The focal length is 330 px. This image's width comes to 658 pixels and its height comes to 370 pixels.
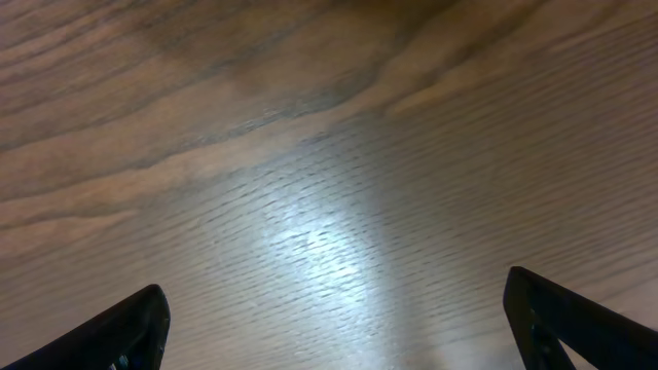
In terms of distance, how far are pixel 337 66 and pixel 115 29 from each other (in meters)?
0.098

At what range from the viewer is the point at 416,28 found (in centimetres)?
14.8

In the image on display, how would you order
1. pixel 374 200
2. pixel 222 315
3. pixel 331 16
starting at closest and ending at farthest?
pixel 331 16
pixel 374 200
pixel 222 315

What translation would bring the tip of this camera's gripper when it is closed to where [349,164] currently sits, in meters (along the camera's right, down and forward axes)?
(0.012, -0.044, 0.077)

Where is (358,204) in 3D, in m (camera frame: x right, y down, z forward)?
(0.017, 0.011, 0.181)

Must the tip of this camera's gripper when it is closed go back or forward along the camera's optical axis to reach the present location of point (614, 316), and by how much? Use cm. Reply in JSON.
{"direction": "back", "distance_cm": 3.1}

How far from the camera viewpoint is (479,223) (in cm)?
18.8

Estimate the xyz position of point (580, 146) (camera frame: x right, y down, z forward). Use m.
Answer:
(0.132, -0.019, 0.172)

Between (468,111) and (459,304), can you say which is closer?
(468,111)

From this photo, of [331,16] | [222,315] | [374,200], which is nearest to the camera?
[331,16]

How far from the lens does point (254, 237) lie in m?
0.187

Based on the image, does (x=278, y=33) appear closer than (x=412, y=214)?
Yes

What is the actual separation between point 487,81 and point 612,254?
13.8 cm

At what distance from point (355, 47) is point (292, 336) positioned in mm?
178

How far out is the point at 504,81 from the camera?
0.158 meters

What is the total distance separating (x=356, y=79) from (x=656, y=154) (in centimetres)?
16.5

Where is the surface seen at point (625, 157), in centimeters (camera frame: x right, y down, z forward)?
(15.9, -1.4, 17.5)

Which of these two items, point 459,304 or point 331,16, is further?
point 459,304

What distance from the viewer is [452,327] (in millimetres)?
218

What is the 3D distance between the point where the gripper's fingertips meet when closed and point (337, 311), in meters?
0.124

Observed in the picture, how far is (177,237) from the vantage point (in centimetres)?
18.5

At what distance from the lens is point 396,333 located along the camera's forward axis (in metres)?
0.218

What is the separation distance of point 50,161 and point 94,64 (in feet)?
0.187

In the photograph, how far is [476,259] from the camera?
0.197m

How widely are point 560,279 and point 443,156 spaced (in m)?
0.117

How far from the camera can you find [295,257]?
0.193 metres

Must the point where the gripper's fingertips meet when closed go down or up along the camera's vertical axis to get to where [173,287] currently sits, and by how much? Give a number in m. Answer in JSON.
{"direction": "down", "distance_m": 0.027}
